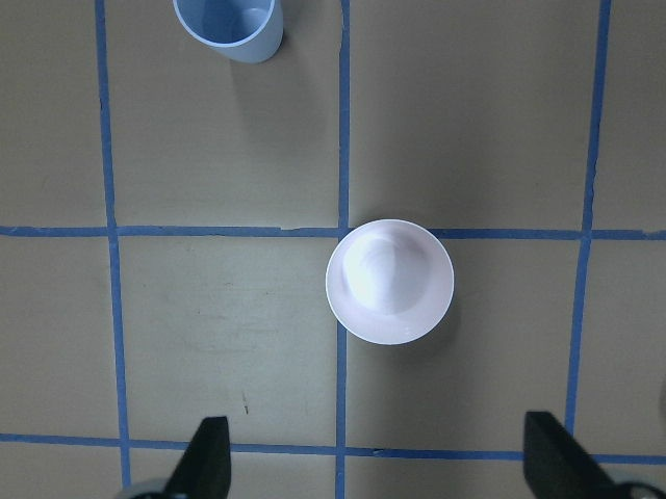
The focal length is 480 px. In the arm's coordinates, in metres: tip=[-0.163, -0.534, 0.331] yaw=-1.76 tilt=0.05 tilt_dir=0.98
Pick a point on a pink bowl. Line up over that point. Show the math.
Pink bowl: pixel (390, 282)
Where the gripper would land: (366, 277)
Offset right in the picture ≈ 0.025 m
Offset up in the picture ≈ -0.006 m
Picture right, in the arm's axes = (cos(yaw), sin(yaw)) = (cos(-1.76), sin(-1.76)) = (-0.188, -0.982)
Picture up, in the arm's axes = (-sin(yaw), cos(yaw)) = (0.982, -0.188)
Move = offset right × picture right + offset up × picture up = 0.025 × (-0.188, -0.982) + (-0.006) × (0.982, -0.188) = (-0.011, -0.023) m
New position = tip + move = (-0.163, -0.534) + (-0.011, -0.023) = (-0.174, -0.557) m
Length of the move = √((-0.011)² + (-0.023)²) = 0.025 m
Already lined up (within 0.02 m)? 0.025 ≥ 0.02, so no
